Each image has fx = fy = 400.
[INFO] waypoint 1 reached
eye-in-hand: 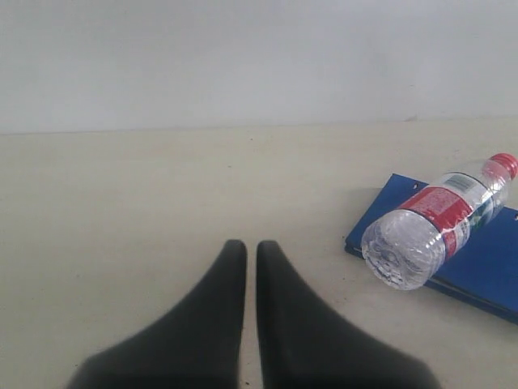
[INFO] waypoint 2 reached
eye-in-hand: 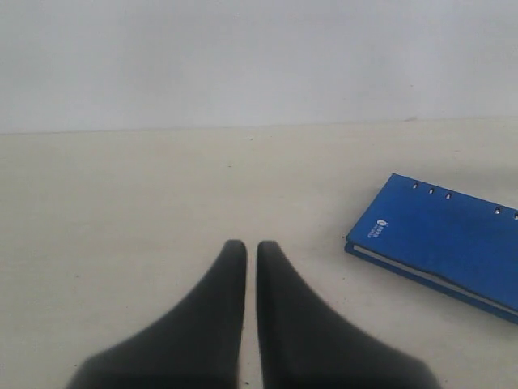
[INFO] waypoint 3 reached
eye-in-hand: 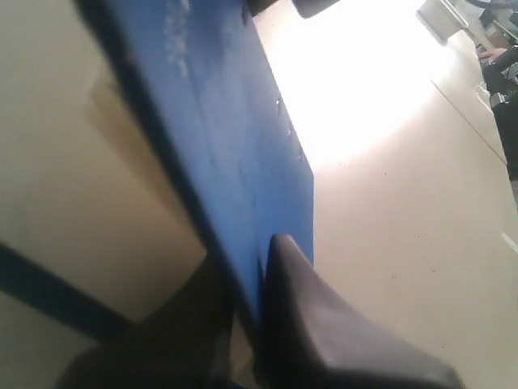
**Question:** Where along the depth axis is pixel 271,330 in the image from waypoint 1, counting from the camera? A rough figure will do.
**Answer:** About 7 centimetres

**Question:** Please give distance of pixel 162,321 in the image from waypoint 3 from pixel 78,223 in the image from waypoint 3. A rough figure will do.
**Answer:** About 11 centimetres

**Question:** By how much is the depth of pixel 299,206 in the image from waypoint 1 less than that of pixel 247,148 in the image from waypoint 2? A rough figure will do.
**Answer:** 14 centimetres

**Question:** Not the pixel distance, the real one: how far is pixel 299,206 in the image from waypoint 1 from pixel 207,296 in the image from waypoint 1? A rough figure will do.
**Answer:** About 42 centimetres

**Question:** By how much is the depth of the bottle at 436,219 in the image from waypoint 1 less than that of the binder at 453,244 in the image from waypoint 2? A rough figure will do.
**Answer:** 11 centimetres

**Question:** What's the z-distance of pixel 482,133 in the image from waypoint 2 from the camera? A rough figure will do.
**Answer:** About 69 centimetres

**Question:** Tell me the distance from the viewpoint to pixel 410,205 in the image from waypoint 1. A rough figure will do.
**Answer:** About 32 centimetres

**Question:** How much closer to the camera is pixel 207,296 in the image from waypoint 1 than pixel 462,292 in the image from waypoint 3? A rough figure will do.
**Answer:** 27 centimetres

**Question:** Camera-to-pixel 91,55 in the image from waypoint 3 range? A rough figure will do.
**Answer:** About 23 centimetres

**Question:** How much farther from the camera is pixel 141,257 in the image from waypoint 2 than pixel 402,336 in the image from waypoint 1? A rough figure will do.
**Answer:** 8 centimetres

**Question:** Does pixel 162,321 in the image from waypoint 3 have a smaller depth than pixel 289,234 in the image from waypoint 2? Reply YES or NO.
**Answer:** YES

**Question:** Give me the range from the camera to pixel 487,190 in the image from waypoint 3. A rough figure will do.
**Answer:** About 58 centimetres

